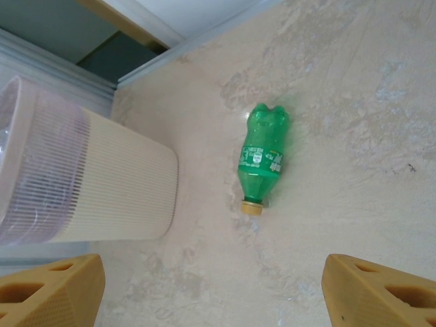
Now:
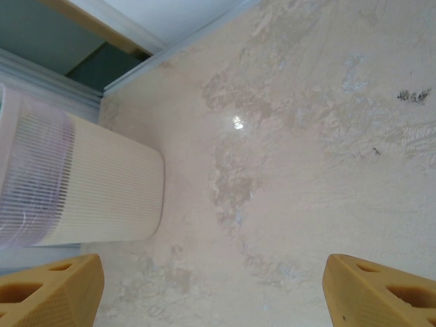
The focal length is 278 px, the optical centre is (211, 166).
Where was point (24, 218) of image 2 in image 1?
[36, 216]
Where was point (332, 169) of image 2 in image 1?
[360, 183]
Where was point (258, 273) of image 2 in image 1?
[273, 285]
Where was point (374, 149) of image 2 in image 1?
[409, 165]
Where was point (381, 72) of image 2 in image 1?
[421, 82]
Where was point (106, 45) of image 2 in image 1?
[119, 34]
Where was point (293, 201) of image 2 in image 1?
[315, 214]
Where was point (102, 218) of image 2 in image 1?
[114, 218]
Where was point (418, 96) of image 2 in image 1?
out of view
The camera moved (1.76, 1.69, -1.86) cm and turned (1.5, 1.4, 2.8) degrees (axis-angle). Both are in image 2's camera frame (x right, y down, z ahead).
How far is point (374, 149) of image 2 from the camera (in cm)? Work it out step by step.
Same point in image 1: (409, 165)
Lens distortion: small
Corrected for the turn = (409, 165) rotated by (-1.5, -1.4, -2.8) degrees = (399, 163)
Disparity in x = 399 - 374 = 25 px
Pixels from centre = 399 - 211 = 188 px
Depth = (focal length × move right - pixels from centre × move ahead) / disparity = (278 × 1.76 - 188 × (-1.86)) / 25 = (489.28 - (-349.68)) / 25 = 838.96 / 25 = 33.6 cm
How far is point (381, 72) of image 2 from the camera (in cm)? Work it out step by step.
Same point in image 1: (421, 82)
Lens distortion: small
Corrected for the turn = (421, 82) rotated by (-1.5, -1.4, -2.8) degrees = (405, 82)
Disparity in x = 405 - 381 = 24 px
Pixels from centre = 405 - 211 = 194 px
Depth = (focal length × move right - pixels from centre × move ahead) / disparity = (278 × 1.76 - 194 × (-1.86)) / 24 = (489.28 - (-360.84)) / 24 = 850.12 / 24 = 35.4 cm
